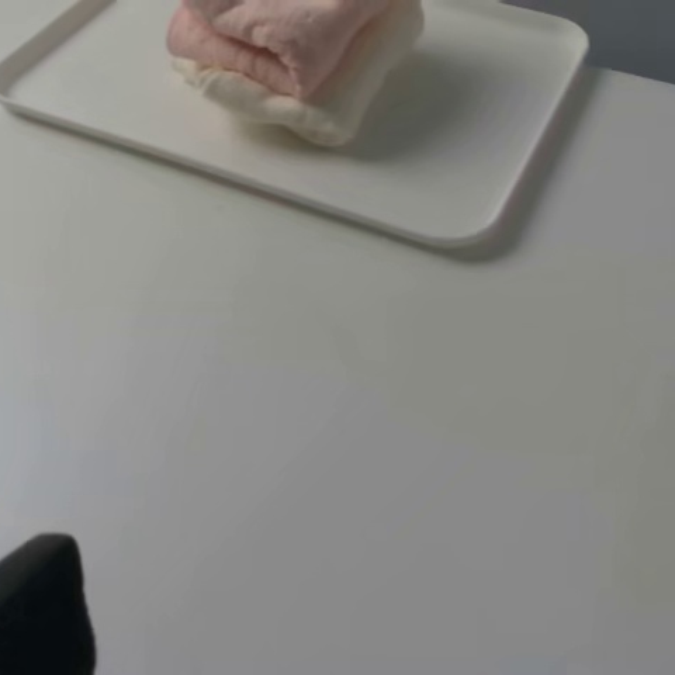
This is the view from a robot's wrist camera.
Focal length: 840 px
The planar move that aligns the end effector with the stacked pink towel at pixel (288, 30) is 55 mm left and 55 mm up.
For the fingertips to be even with the stacked pink towel at pixel (288, 30), the arm must advance 378 mm.
To grasp the tray at pixel (487, 127), the jaws have to slide right.
The axial distance from the jaws to the tray at pixel (487, 127) is 445 mm.
